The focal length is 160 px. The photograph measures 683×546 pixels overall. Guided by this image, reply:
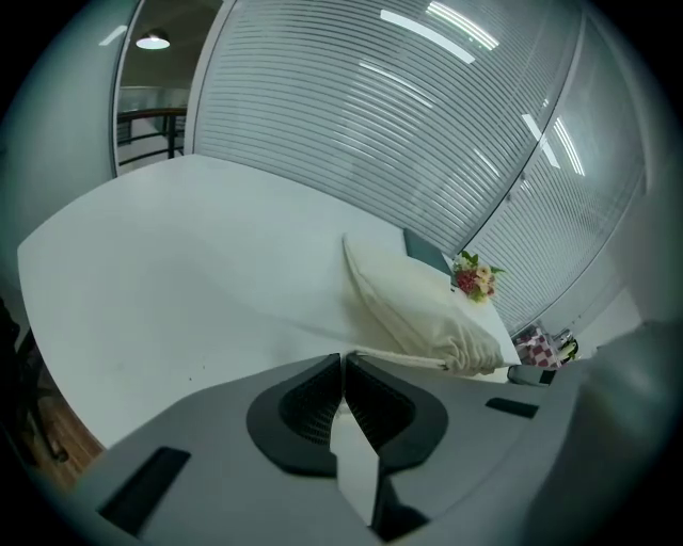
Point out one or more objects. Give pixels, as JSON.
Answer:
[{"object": "pale drawstring", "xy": [400, 358]}, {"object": "bag", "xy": [415, 305]}]

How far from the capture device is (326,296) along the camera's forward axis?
19.1 cm

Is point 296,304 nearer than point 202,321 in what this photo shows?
No

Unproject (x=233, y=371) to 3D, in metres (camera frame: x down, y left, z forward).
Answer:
(0.077, 0.085, 0.100)

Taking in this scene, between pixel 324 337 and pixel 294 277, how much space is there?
82 mm

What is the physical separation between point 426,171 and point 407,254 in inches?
10.91

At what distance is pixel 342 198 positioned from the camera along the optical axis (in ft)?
1.594

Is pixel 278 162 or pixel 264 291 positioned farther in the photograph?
pixel 278 162

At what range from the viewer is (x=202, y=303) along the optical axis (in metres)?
0.122

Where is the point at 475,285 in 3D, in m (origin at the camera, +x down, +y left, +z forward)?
(0.030, -0.360, 0.360)

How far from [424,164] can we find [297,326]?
531mm

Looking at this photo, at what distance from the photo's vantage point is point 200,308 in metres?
0.118

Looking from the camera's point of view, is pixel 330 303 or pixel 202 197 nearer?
pixel 330 303

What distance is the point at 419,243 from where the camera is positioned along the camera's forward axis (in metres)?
0.449

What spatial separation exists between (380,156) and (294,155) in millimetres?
257

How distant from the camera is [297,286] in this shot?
18.5 centimetres

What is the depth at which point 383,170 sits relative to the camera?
418 millimetres

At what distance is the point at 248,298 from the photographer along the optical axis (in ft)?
0.488
